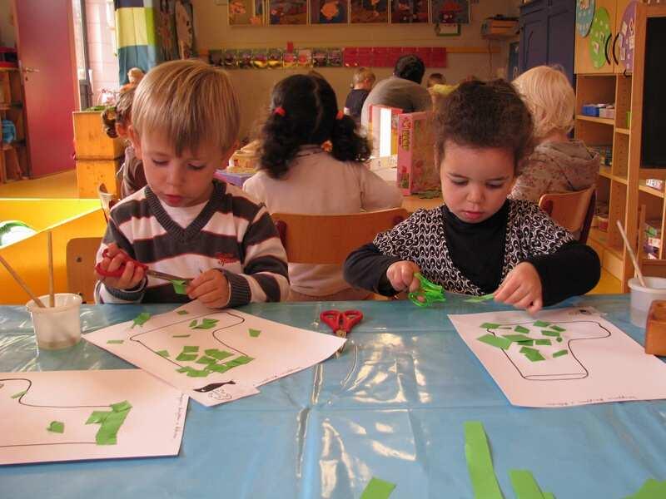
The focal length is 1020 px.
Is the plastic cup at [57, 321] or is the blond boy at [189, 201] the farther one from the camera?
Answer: the blond boy
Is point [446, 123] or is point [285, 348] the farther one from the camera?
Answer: point [446, 123]
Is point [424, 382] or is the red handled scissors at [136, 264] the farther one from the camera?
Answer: the red handled scissors at [136, 264]
